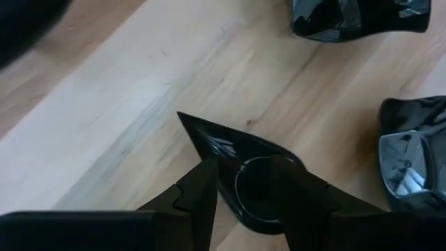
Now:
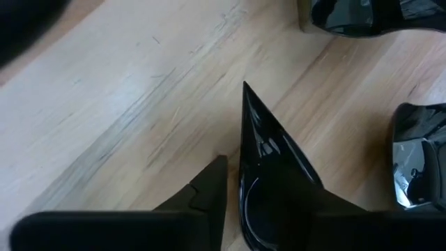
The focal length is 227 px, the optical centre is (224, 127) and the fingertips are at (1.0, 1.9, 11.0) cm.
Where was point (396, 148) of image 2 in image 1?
[384, 141]
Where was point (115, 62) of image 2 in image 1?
[131, 74]
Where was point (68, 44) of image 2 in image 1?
[93, 62]
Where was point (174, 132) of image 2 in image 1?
[181, 132]
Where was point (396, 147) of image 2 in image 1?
[384, 140]
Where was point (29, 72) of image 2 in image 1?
[64, 87]
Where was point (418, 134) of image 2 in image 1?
[408, 127]
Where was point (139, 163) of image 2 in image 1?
[152, 158]
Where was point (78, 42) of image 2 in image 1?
[101, 60]
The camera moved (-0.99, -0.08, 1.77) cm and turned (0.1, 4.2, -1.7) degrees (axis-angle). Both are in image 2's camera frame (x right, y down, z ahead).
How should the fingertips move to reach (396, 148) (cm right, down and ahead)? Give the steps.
Same point in image 1: (384, 141)
Lens distortion: small
With the camera's turn undone = (384, 141) rotated by (-0.1, -4.2, 1.7) degrees = (360, 145)
Parallax in x = 360 - 396 = -36 px
Pixels from centre = 360 - 224 = 136 px
Depth = (focal length × move right - pixels from centre × move ahead) / parallax = (227 × (-0.99) - 136 × 1.77) / (-36) = (-224.73 - 240.72) / (-36) = -465.45 / (-36) = 12.9 cm
Right of the camera ≈ 10.0 cm
Down from the camera ≈ 1.2 cm
Offset = (right, down, depth) - fingertips = (10.0, 1.2, 12.9) - (1.0, 1.9, 11.0) = (9.0, -0.7, 1.9) cm
Would closing now pinch that exact spot? no
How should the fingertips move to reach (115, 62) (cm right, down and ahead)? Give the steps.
Same point in image 1: (131, 74)
Lens distortion: small
With the camera's turn undone = (131, 74) rotated by (-0.1, -4.2, 1.7) degrees = (113, 70)
Parallax in y = 70 - 62 = 8 px, too small to triangulate
Depth by eye ≈ 10.8 cm
Right of the camera = (x - centre x) × depth / focal length = (115 - 224) × 10.8 / 227 = -5.2 cm
Down from the camera = (y - centre y) × depth / focal length = (62 - 127) × 10.8 / 227 = -3.1 cm
Offset = (right, down, depth) - fingertips = (-5.2, -3.1, 10.8) - (1.0, 1.9, 11.0) = (-6.2, -5.0, -0.2) cm
Would closing now pinch that exact spot? no
